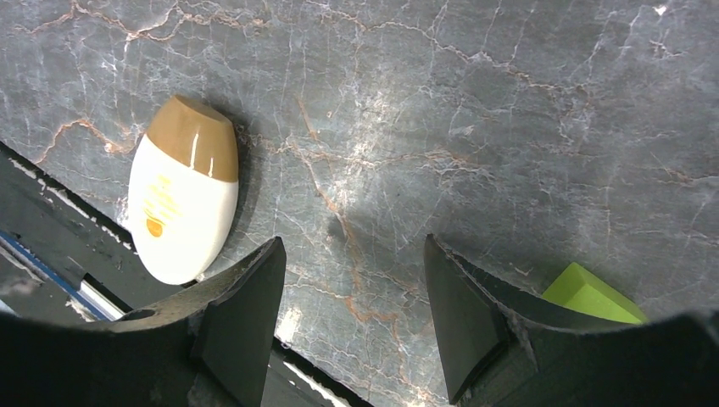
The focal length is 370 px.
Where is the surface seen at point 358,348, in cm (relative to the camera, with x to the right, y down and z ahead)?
(0.0, 6.9, 17.6)

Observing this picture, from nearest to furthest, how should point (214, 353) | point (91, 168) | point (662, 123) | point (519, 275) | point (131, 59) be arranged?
point (214, 353) → point (662, 123) → point (519, 275) → point (131, 59) → point (91, 168)

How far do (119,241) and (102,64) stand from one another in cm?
10.6

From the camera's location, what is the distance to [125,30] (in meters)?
0.200

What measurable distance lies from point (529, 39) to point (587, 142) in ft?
0.138

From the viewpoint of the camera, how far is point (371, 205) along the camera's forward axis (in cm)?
16.2

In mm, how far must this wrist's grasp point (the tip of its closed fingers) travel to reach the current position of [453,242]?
41

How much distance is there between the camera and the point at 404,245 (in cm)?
15.9

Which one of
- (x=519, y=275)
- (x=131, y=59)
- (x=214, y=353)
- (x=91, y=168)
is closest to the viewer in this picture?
(x=214, y=353)

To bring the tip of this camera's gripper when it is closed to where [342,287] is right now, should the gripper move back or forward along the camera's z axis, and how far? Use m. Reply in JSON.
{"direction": "forward", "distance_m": 0.024}

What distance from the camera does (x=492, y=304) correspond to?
3.14 inches

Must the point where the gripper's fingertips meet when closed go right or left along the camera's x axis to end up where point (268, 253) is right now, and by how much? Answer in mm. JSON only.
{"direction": "left", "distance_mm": 28}

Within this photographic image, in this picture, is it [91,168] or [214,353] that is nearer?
[214,353]

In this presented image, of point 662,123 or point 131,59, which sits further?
point 131,59

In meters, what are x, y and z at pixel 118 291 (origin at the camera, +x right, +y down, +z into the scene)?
(-0.156, 0.056, 0.236)

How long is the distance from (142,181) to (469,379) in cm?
17.0

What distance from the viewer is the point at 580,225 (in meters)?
0.133

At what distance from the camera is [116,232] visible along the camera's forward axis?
0.230 metres

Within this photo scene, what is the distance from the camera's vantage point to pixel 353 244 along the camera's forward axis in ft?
0.551

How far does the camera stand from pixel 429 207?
0.500ft

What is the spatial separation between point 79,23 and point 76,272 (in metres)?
0.160

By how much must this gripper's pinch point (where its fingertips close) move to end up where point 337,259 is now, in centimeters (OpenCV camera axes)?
(-0.8, 0.9, 2.3)

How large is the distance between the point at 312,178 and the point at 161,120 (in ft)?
0.250

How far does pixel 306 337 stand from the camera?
18.6 centimetres

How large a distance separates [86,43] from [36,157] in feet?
0.308

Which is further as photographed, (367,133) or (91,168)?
(91,168)

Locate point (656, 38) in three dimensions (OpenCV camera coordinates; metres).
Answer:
(0.096, -0.053, 0.117)
